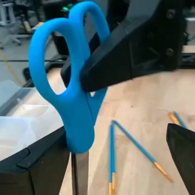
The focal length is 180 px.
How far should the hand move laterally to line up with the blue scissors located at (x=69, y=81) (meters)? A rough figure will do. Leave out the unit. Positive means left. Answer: 0.03
